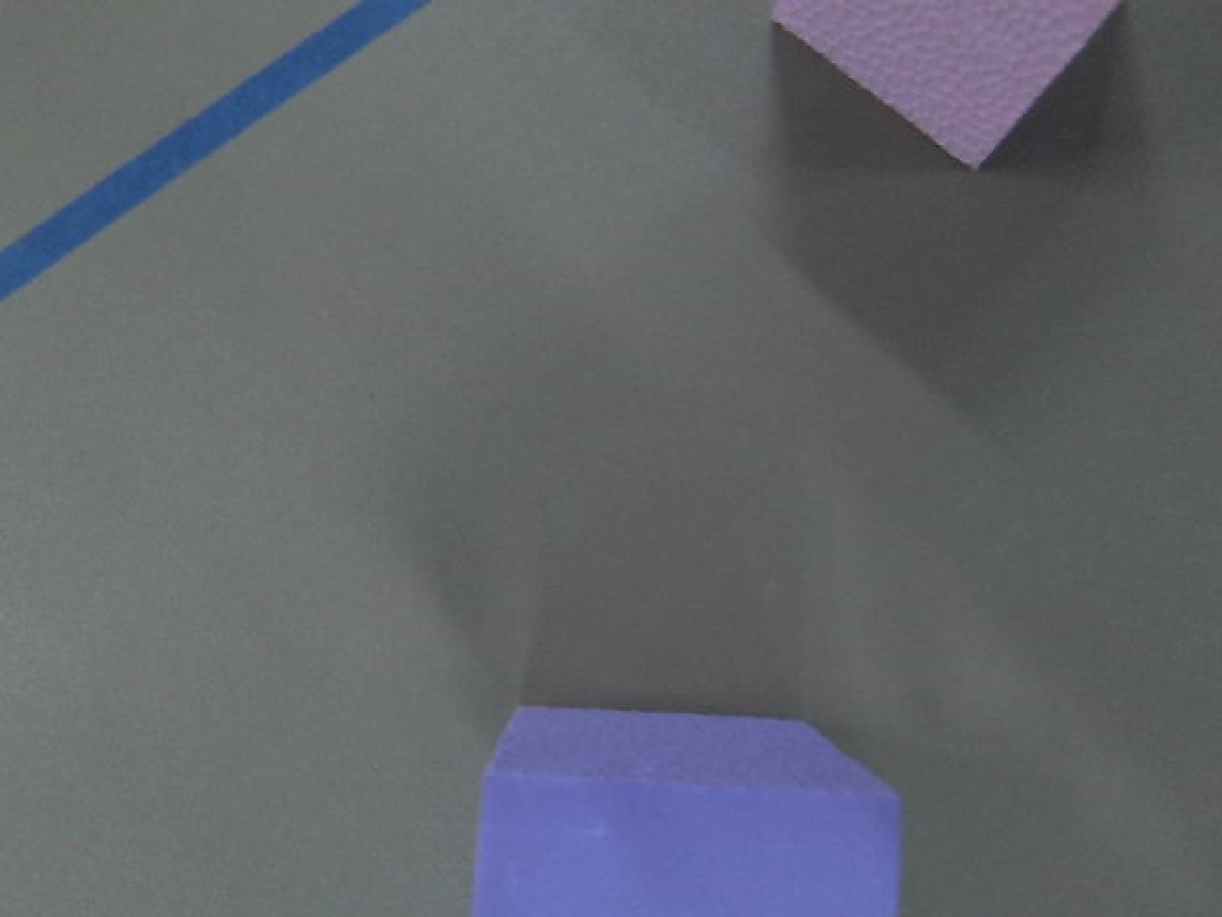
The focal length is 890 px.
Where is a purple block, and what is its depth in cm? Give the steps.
Position in the image: (617, 812)
Opposite edges: (482, 811), (898, 811)
Apparent size = 898 - 482 = 416 px
Actual size ≈ 6.1 cm
Distance = focal length * actual size / apparent size = 890 * 6.1 / 416 = 13.1 cm
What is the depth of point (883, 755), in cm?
19.2
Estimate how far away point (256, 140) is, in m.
0.207
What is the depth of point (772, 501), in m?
0.198
